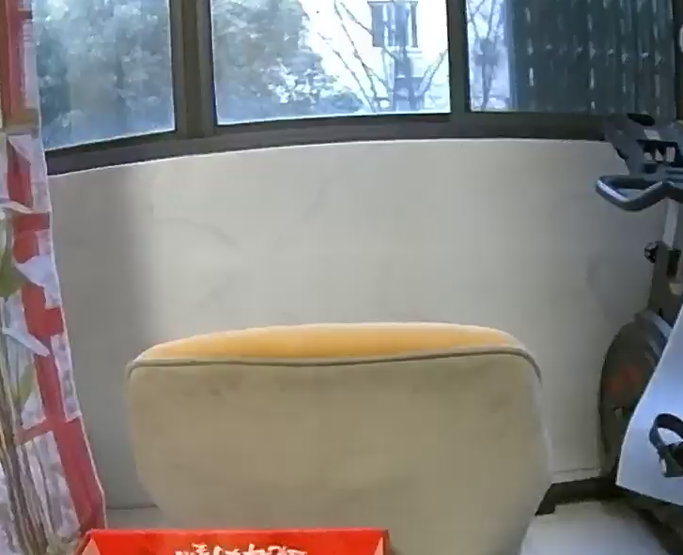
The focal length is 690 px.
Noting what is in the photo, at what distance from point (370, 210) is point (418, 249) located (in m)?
0.166

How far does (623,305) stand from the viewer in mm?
1933

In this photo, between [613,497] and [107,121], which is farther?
[107,121]

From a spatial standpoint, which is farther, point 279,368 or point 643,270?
point 643,270

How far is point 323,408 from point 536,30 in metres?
1.700

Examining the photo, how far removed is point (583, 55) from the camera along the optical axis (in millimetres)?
1994

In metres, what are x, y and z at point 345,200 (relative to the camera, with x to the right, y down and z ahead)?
(0.009, -0.207, 1.871)

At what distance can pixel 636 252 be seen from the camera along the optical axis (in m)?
1.912

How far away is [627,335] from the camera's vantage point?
5.589ft

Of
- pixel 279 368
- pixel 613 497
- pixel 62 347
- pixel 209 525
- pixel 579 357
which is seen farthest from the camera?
pixel 579 357

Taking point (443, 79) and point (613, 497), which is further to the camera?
point (443, 79)

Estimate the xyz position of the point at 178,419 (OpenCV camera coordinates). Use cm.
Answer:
(-16.3, 13.8, 67.9)

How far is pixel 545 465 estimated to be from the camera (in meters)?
0.741

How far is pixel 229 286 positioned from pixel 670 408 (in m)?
1.159

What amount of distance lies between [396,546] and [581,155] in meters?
1.450

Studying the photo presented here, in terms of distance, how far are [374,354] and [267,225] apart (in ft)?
4.226

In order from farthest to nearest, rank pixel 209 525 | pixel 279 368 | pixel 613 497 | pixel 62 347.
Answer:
1. pixel 613 497
2. pixel 62 347
3. pixel 209 525
4. pixel 279 368

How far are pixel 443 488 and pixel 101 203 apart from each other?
1440 mm

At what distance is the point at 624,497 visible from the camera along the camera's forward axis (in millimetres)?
1771

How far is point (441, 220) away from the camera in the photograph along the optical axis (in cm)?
188.9

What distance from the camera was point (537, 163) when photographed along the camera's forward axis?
188.0 cm

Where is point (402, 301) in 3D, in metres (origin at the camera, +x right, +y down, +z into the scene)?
(0.166, 0.066, 1.917)

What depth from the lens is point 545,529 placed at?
1686 millimetres
